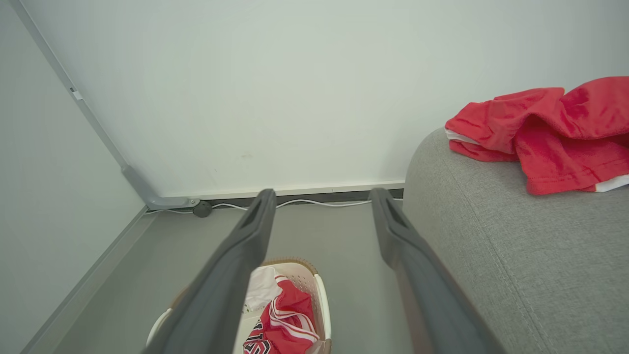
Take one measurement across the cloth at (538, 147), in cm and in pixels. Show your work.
Real span ≈ 10.8 cm
Opposite edges: (536, 88), (541, 194)
Apparent span = √((541 − 536)² + (194 − 88)²) = 106 px
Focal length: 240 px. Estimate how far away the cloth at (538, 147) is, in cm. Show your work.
Depth = focal length × real span / apparent span = 240 × 10.8 / 106 = 24.5 cm
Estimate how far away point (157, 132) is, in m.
0.679
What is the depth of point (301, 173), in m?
0.724
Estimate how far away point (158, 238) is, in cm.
75.8
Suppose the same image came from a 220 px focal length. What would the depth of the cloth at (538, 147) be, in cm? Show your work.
Depth = focal length × real span / apparent span = 220 × 10.8 / 106 = 22.4 cm
